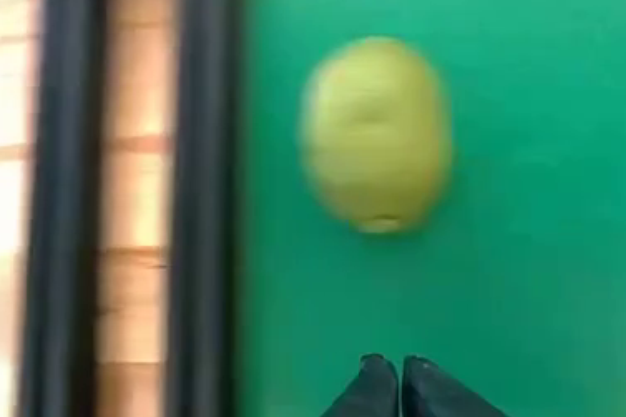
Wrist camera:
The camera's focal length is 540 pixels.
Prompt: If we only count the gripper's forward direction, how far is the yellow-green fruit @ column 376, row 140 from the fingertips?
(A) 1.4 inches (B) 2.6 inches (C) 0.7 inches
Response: B

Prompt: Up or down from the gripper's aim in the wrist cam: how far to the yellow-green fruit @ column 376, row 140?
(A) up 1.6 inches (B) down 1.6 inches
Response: A

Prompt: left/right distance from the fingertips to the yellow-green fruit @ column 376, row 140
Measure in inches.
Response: Left 0.1 inches.

